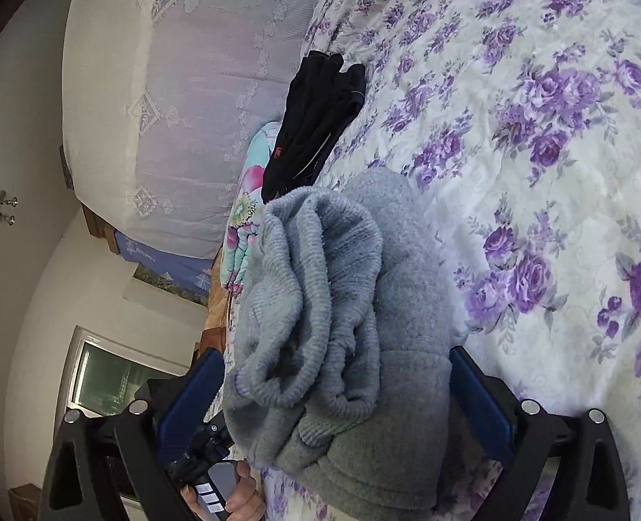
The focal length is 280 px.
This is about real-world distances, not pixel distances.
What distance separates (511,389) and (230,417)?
12.9 centimetres

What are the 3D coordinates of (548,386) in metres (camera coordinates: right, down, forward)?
(0.074, 0.041, 0.059)

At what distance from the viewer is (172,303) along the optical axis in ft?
6.09

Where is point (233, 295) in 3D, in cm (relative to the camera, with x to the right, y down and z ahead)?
(-31.6, 12.6, 95.6)

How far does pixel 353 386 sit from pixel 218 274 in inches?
44.08

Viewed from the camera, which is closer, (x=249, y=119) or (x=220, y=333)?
(x=249, y=119)

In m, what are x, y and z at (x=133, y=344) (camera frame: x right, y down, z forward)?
(-1.366, 0.585, 1.575)

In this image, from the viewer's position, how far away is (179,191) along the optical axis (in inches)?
41.42

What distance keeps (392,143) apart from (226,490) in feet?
1.24

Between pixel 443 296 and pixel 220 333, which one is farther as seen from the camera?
pixel 220 333

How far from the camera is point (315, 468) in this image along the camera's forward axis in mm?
99

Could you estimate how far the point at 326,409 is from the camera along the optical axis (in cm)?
8.7

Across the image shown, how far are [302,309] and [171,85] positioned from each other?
988 mm

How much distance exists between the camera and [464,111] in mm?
142

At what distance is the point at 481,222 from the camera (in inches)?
4.42

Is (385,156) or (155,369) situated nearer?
(385,156)

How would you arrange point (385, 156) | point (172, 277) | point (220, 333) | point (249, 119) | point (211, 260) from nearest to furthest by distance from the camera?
point (385, 156) < point (249, 119) < point (220, 333) < point (211, 260) < point (172, 277)

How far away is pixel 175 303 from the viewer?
186.9 centimetres

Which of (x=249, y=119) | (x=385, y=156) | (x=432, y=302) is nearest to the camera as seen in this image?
(x=432, y=302)

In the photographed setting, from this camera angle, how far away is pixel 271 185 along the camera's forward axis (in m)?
0.49

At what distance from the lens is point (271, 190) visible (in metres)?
0.49

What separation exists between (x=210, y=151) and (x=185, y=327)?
4.648 ft

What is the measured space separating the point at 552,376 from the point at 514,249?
54 millimetres
